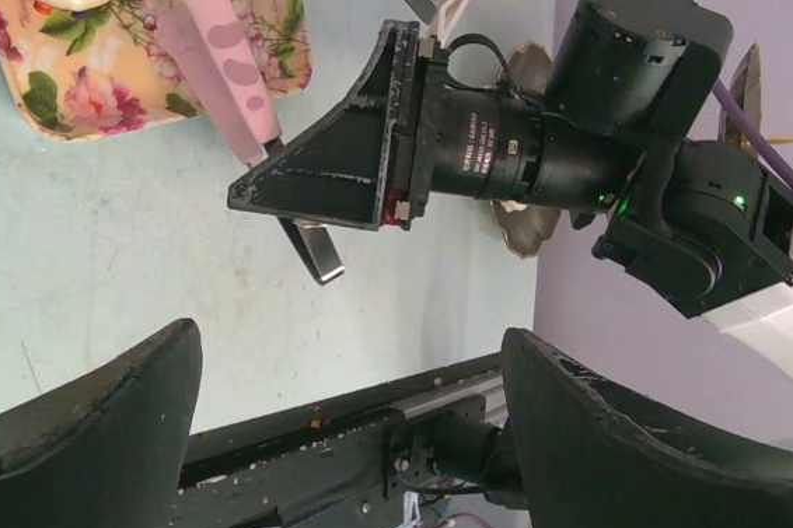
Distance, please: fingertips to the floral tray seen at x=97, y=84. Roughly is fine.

about 253 millimetres

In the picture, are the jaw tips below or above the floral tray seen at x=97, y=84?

below

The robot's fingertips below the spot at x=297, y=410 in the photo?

no

